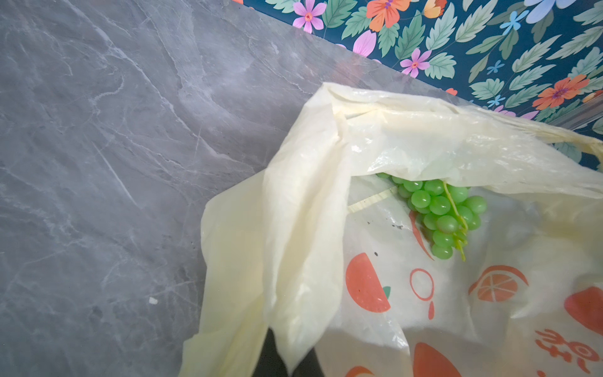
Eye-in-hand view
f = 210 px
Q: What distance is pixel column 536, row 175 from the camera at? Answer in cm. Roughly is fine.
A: 20 cm
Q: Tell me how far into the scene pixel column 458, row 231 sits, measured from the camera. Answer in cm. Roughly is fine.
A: 23 cm
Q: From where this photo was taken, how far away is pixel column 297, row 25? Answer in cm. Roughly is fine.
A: 39 cm
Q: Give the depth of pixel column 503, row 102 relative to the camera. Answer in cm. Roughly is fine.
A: 52 cm
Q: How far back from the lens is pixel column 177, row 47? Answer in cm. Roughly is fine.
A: 26 cm
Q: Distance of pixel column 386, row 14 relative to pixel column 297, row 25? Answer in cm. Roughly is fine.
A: 16 cm
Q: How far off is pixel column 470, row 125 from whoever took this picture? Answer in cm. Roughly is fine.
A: 17 cm
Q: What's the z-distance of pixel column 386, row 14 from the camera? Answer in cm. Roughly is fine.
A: 38 cm
